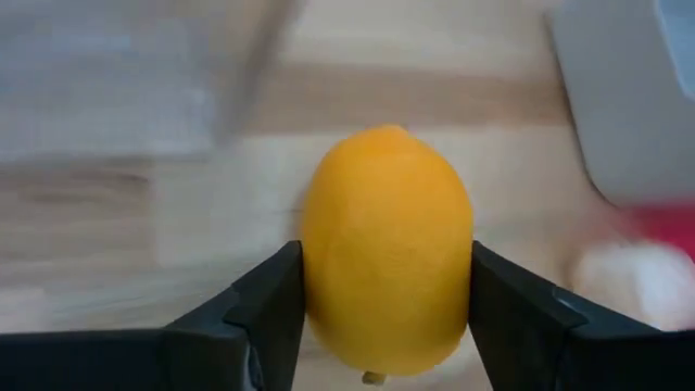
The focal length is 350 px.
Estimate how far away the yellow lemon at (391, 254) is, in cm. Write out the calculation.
Physical span ~ 4.4 cm
Endpoints: (304, 254), (470, 254)
Apparent span = 470 - 304 = 166 px
Distance from the camera = focal length * physical span / apparent span = 350 * 4.4 / 166 = 9.3 cm
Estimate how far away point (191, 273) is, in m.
0.113
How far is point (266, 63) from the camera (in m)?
0.133
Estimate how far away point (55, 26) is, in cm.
11.0
